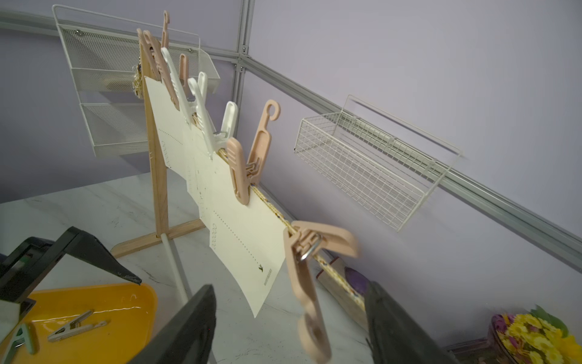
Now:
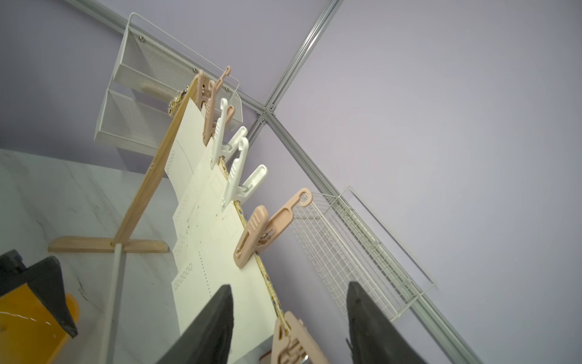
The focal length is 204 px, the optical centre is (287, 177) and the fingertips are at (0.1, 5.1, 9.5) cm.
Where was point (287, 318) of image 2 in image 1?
[295, 224]
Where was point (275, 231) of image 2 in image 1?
[260, 158]
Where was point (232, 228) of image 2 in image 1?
[226, 175]
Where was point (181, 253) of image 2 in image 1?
[205, 217]
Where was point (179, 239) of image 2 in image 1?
[199, 207]
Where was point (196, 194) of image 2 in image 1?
[192, 161]
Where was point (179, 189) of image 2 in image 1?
[177, 162]
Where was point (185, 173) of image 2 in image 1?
[177, 148]
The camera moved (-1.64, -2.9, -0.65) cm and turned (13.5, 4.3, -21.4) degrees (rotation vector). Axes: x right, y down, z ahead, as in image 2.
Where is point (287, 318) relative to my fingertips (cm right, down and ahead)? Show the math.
Match in image 1: (295, 224)
Lens distortion: small, but non-square pixels can throw off triangulation
Depth ≈ 12.0 cm
Right of the camera ≈ 0.0 cm
Down from the camera ≈ 7.7 cm
Offset = (right, down, depth) − fingertips = (0.0, 7.7, 12.0) − (0.1, 5.1, 9.5) = (-0.1, 2.6, 2.5) cm
If I closed now, would that point be between the fingertips? no
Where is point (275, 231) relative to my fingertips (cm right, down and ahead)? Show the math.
Match in image 1: (260, 158)
Lens distortion: small, but non-square pixels can throw off triangulation
Depth ≈ 15.3 cm
Right of the camera ≈ -0.9 cm
Down from the camera ≈ 3.7 cm
Offset = (right, down, depth) − fingertips = (-0.9, 3.7, 15.3) − (0.1, 5.1, 9.5) = (-1.0, -1.4, 5.8) cm
If I closed now, would that point be between the fingertips? no
